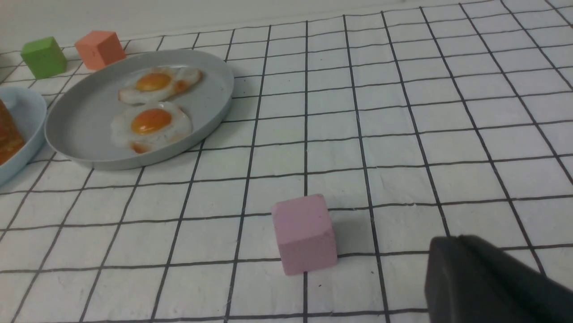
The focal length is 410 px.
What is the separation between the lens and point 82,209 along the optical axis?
0.330 m

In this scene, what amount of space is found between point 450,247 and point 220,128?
311 millimetres

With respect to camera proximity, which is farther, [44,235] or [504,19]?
[504,19]

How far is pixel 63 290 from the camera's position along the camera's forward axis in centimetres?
27.8

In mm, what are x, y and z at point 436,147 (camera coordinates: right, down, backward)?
(115, -18, -331)

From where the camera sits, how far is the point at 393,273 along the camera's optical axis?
255 mm

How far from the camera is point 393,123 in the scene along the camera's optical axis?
1.180 ft

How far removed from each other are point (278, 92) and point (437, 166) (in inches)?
7.07

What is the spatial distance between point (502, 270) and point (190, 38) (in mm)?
514

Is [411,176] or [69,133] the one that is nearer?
[411,176]

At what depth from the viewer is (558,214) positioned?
0.272 metres

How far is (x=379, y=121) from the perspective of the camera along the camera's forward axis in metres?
0.363

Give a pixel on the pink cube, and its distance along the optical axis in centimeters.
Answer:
(305,233), 24.3 centimeters

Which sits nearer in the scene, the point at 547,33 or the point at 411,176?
the point at 411,176

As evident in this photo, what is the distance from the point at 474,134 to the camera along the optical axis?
1.103 feet

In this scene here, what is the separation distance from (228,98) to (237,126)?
0.095 ft

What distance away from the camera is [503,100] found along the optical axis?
0.362m

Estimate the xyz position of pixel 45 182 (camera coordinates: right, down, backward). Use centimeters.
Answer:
(-22.0, 1.2, -36.0)
